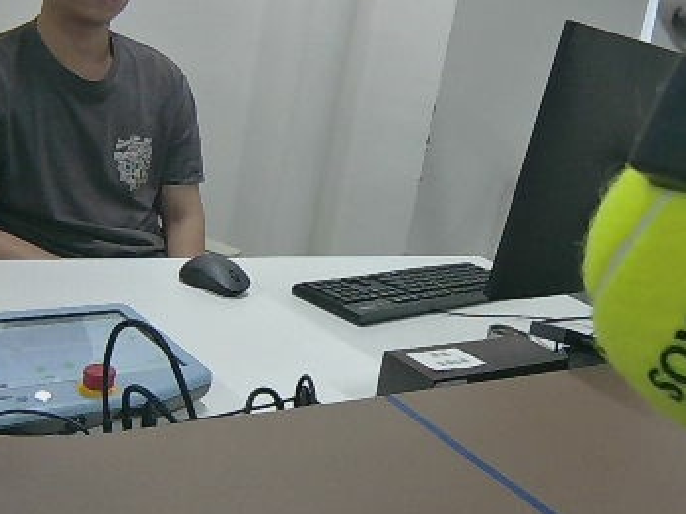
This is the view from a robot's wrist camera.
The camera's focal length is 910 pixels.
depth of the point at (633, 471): 721 millimetres
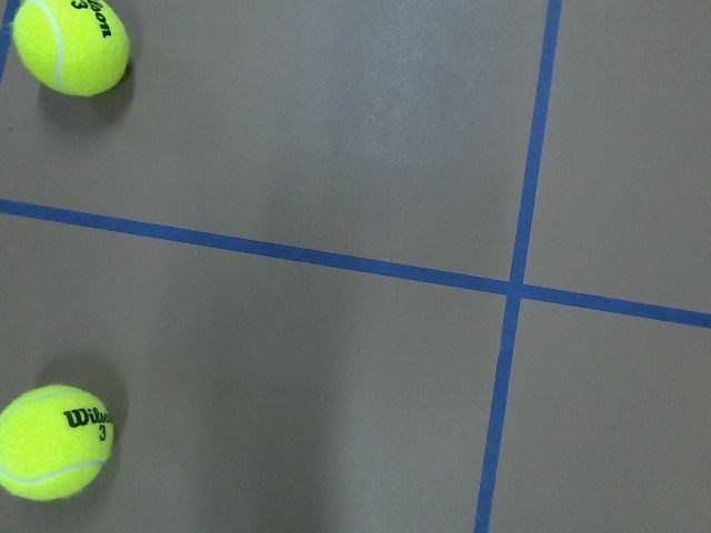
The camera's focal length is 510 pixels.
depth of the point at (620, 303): 370 millimetres
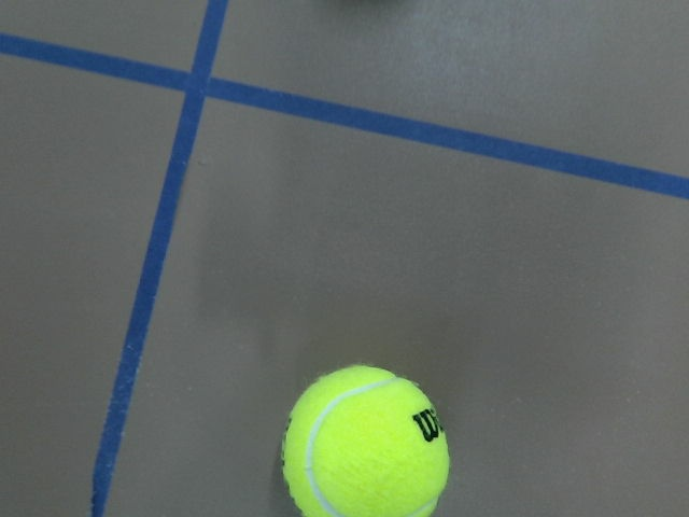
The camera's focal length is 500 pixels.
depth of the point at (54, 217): 234 millimetres
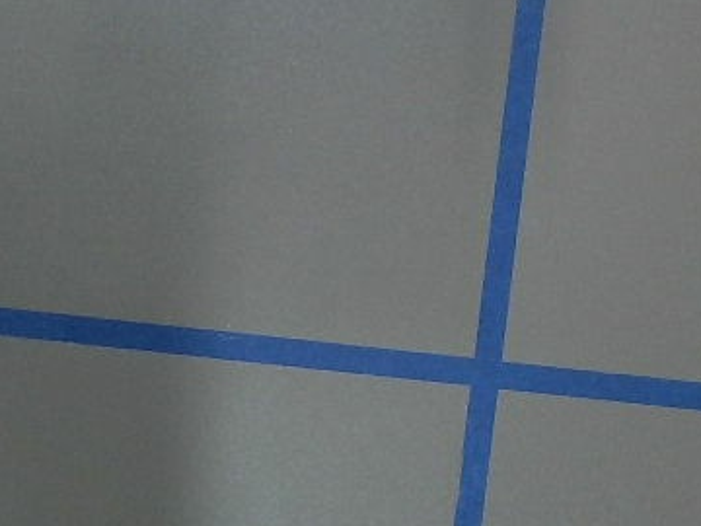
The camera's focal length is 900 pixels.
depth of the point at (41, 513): 321 millimetres
